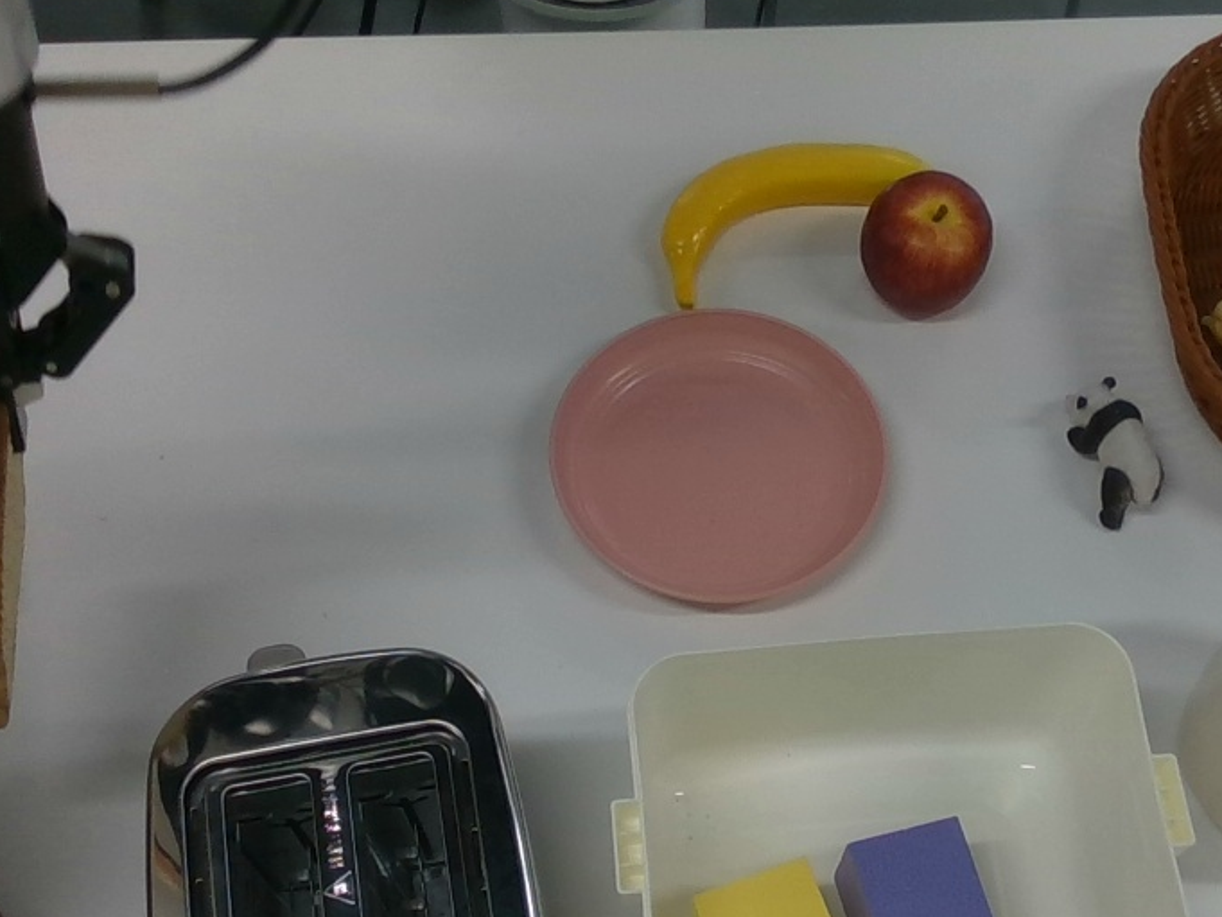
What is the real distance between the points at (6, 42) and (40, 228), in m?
0.09
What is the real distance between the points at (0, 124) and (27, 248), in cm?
6.3
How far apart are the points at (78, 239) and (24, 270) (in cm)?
2.3
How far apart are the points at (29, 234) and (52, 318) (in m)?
0.06
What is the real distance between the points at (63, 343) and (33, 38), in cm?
13.2
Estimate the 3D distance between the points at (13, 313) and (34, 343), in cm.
2.5
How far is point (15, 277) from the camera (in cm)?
60.0
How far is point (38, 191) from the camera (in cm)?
57.3
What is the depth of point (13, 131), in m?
0.55
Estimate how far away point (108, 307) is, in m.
0.62
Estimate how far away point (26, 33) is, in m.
0.53
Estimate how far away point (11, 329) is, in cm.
61.1
